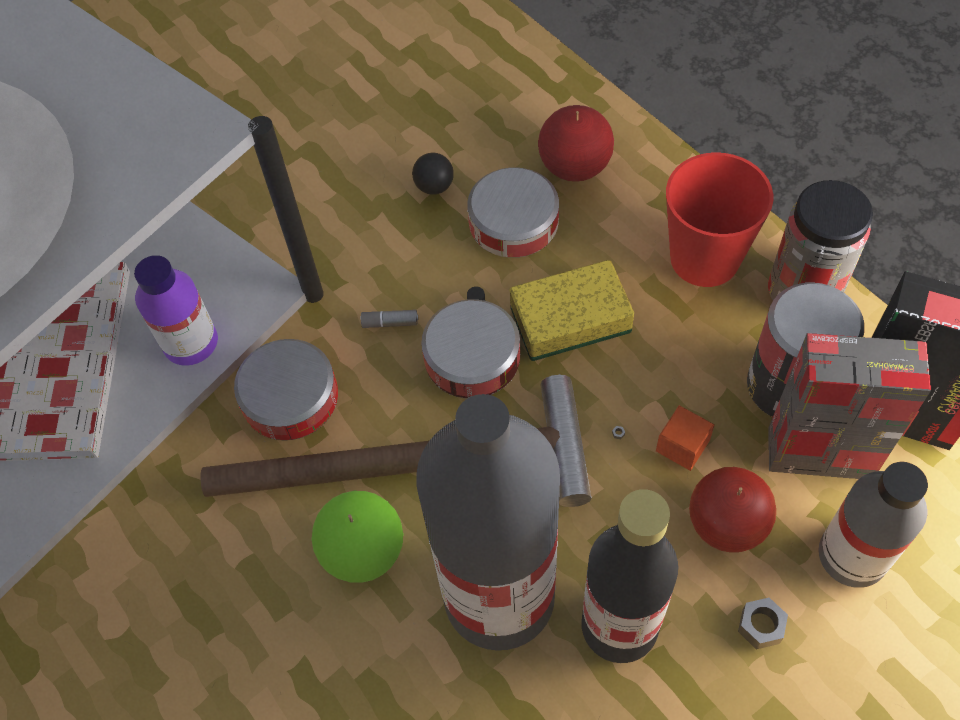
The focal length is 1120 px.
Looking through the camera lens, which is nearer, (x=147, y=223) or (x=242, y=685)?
(x=147, y=223)

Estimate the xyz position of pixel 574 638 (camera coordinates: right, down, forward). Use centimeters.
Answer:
(7.3, 21.5, 86.8)

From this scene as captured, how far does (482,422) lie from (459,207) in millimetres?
497

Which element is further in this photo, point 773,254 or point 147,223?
point 773,254

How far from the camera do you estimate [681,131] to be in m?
1.988

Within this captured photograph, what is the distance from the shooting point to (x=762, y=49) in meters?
2.076

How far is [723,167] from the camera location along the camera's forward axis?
0.984 metres

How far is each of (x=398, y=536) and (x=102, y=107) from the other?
39.8 centimetres

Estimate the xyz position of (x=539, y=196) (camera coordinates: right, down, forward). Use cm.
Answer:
(5.5, -15.1, 103.8)

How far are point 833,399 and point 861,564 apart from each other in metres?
0.130

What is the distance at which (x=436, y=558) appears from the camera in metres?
0.747

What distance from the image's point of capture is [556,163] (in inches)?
41.32

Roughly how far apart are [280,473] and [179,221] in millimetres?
296

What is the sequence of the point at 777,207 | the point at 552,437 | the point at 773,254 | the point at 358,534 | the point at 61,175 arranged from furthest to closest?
the point at 777,207
the point at 773,254
the point at 552,437
the point at 358,534
the point at 61,175

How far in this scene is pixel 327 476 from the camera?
92.4cm

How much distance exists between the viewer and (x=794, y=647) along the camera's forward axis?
857 mm

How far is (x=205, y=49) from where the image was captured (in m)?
1.199
